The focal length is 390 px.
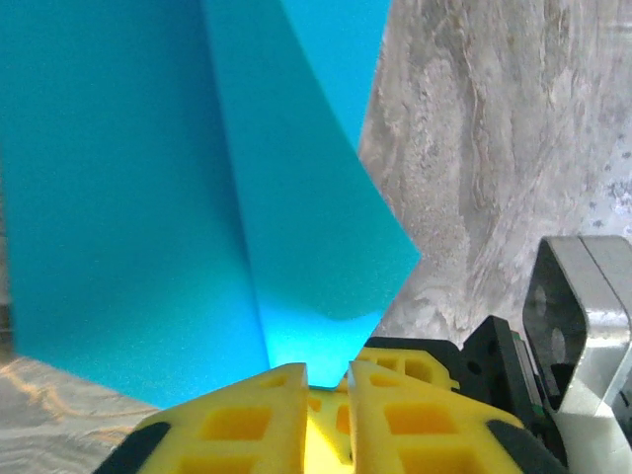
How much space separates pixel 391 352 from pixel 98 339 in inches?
4.12

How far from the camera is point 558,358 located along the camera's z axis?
0.396 ft

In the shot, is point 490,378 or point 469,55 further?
point 469,55

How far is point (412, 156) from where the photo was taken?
169 millimetres

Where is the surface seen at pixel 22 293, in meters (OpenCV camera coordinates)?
(-0.060, 0.011, 0.077)

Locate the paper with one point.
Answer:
[178, 197]

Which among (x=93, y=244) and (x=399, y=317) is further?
(x=399, y=317)

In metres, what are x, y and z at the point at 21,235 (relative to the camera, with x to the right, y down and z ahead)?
(-0.057, 0.000, 0.073)

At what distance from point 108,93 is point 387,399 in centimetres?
7.9

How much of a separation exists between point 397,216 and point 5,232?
0.143m

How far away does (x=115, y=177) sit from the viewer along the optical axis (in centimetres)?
8.0

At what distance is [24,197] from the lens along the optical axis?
7.1 centimetres

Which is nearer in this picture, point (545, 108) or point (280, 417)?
point (280, 417)

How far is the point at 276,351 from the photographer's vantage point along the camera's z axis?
0.130 m

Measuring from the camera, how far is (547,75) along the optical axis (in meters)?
0.258

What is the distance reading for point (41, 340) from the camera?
0.083 m

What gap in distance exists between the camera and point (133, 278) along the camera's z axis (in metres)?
0.091

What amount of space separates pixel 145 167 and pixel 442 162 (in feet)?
0.484
